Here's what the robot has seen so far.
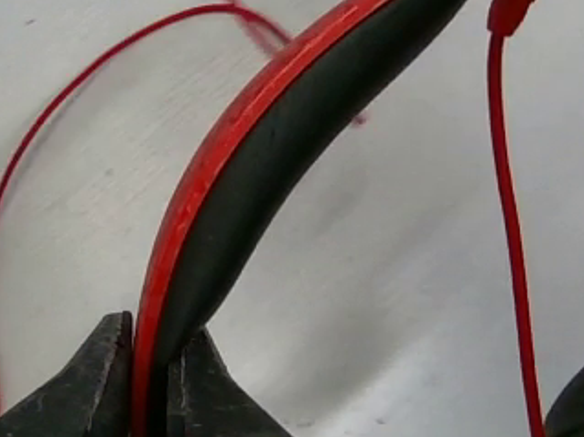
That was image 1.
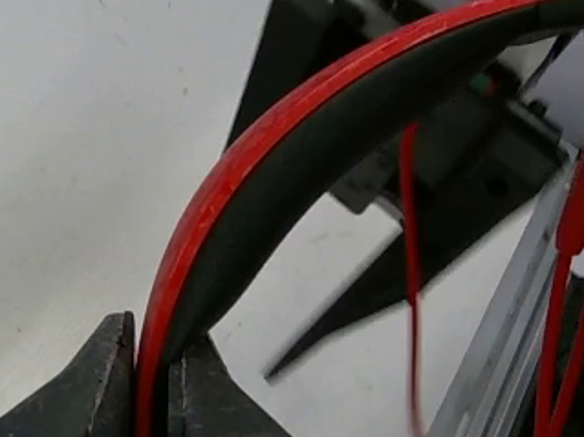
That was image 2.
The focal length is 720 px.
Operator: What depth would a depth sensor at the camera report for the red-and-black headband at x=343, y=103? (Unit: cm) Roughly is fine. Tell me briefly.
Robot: The depth is 12 centimetres.
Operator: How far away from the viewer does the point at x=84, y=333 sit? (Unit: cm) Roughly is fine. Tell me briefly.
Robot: I'd say 46 centimetres.
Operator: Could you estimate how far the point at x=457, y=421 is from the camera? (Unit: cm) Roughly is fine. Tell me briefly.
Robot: Roughly 54 centimetres.
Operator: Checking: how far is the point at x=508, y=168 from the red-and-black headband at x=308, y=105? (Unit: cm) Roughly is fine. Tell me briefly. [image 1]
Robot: ~25 centimetres
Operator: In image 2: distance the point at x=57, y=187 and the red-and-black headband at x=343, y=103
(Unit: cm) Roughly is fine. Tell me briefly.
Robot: Just about 42 centimetres.
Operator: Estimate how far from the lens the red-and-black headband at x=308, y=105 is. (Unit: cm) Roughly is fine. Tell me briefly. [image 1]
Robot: It's about 12 centimetres away.
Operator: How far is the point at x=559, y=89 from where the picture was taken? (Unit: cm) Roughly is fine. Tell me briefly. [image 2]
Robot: It's 74 centimetres away.
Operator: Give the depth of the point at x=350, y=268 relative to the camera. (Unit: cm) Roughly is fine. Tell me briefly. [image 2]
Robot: Roughly 57 centimetres.
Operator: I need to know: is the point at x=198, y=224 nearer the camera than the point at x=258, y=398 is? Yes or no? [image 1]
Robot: yes
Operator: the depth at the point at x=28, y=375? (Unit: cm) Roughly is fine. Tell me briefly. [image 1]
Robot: Maybe 28 centimetres.
